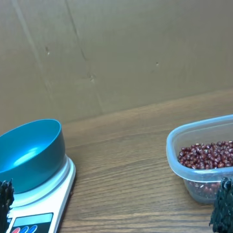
(1) What is the forward (approach-axis) distance from the jaw tips to the white scale at <43, 210>, in inches?
Solution: 6.4 in
(2) The white scale at <43, 210>: how far above or below the gripper axis, as the wrist camera sees it, in inches?
Solution: down 7.9 in
(3) Horizontal alignment with the white scale at <43, 210> requires moving which way, left or right?
Solution: left
